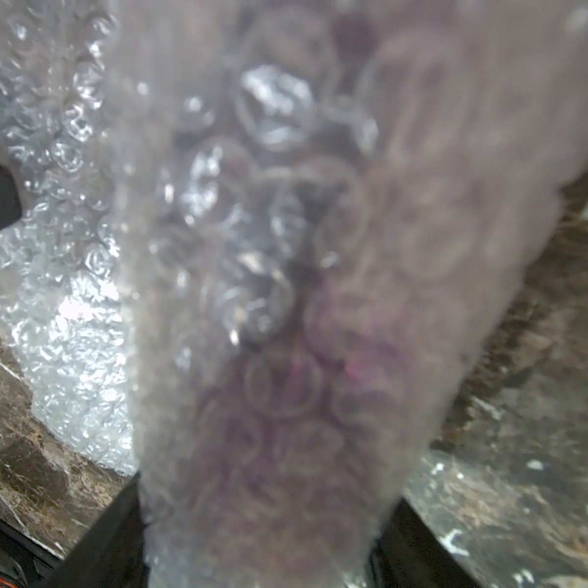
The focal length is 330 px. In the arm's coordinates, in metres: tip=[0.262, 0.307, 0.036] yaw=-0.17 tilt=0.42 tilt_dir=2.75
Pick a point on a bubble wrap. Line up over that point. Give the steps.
Bubble wrap: at (5, 62)
Going straight down, the gripper lands at: (288, 417)
Error right in the image ≈ -0.094 m
Error up in the image ≈ 0.107 m
Image right, in the arm's axes = (cos(yaw), sin(yaw)) = (cos(-0.17), sin(-0.17)) = (0.986, -0.169)
Image up, in the arm's axes = (-sin(yaw), cos(yaw)) = (0.169, 0.986)
Move = error right · image right + error up · image up = -0.094 · (0.986, -0.169) + 0.107 · (0.169, 0.986) = (-0.075, 0.121) m
New position = tip + move = (0.262, 0.307) + (-0.075, 0.121) = (0.187, 0.428) m
Distance to move = √((-0.075)² + 0.121²) = 0.142 m
Lined up before moving (within 0.02 m)? 0.142 ≥ 0.02, so no
